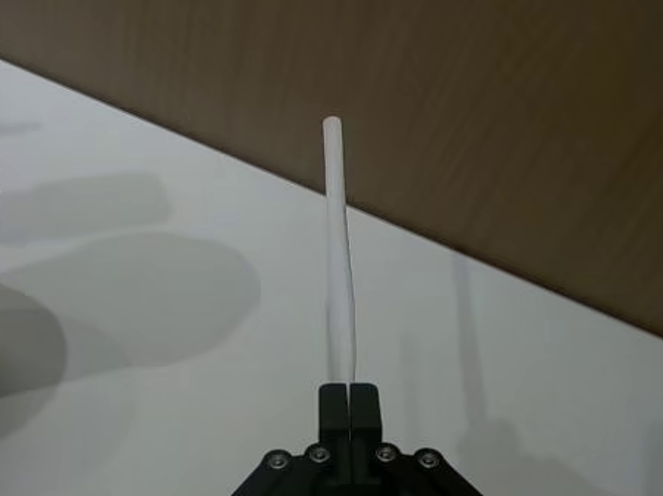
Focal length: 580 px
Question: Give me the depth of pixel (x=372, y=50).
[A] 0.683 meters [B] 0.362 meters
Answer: [B]

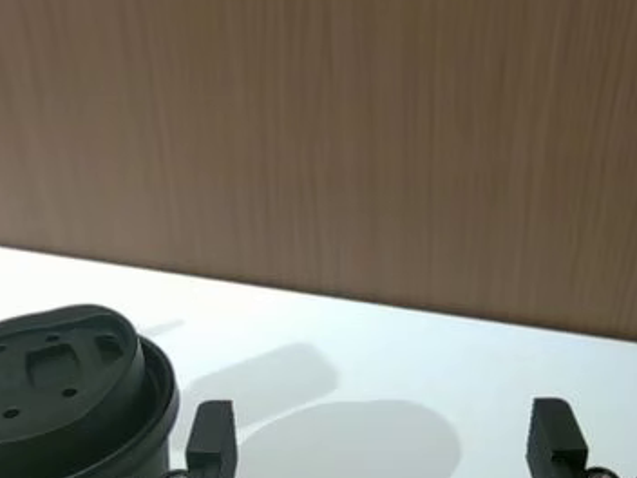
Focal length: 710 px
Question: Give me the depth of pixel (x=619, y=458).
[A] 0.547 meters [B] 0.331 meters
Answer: [B]

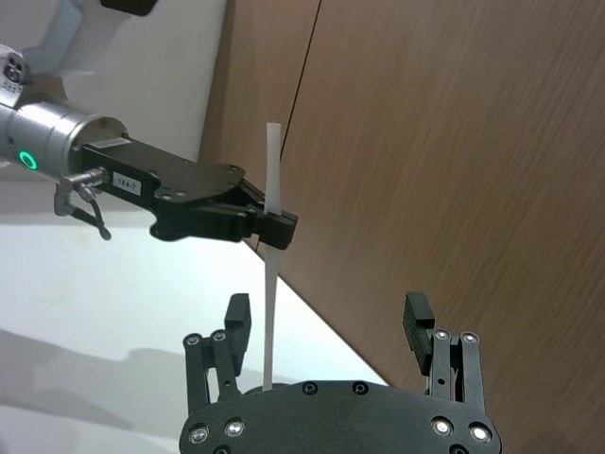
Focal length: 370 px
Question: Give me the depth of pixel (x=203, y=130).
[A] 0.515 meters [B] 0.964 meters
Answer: [B]

